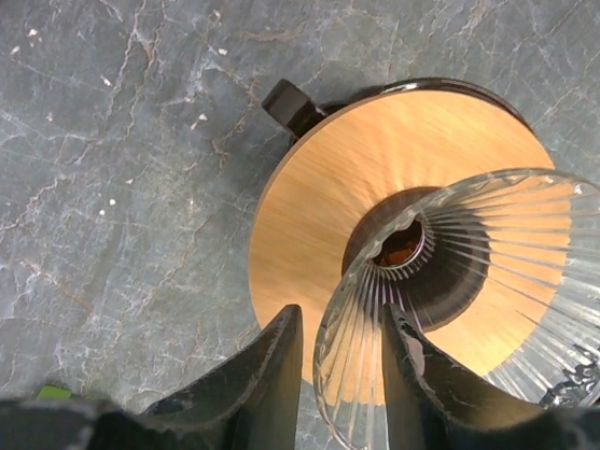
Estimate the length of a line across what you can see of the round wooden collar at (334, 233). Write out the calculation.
Real size ≈ 10.2 cm
Edge pixels: (254, 305), (484, 101)
Size in the image = sqrt((484 - 254)^2 + (305 - 101)^2) = 307 px
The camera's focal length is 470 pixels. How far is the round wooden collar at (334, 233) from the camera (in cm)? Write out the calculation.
Distance = focal length * real size / size in the image = 470 * 10.2 / 307 = 15.6 cm
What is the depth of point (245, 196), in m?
0.240
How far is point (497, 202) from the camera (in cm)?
16.5
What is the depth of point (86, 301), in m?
0.242
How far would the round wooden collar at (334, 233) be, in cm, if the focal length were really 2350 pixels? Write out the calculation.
Distance = focal length * real size / size in the image = 2350 * 10.2 / 307 = 78.1 cm
